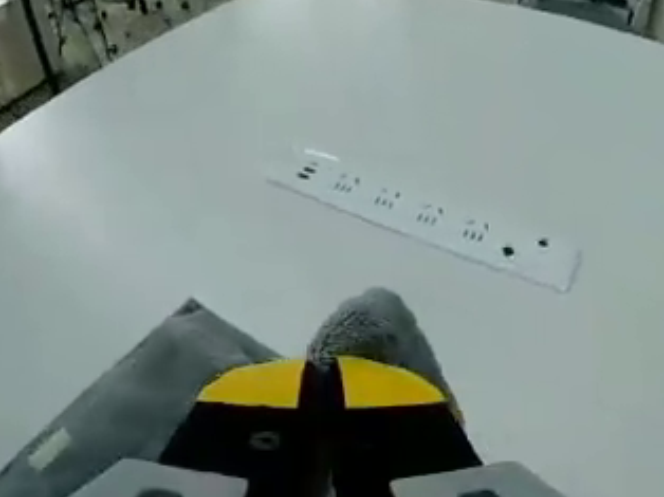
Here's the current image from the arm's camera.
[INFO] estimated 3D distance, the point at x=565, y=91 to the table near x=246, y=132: 40.5 cm
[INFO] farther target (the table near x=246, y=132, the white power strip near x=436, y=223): the table
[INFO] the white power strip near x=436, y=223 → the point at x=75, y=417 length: 32.4 cm
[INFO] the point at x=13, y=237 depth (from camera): 39.1 cm
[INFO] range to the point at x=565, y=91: 49.3 cm
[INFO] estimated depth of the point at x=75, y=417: 26.8 cm
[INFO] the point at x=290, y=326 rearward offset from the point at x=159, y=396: 4.3 cm
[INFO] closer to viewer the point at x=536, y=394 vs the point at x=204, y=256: the point at x=536, y=394
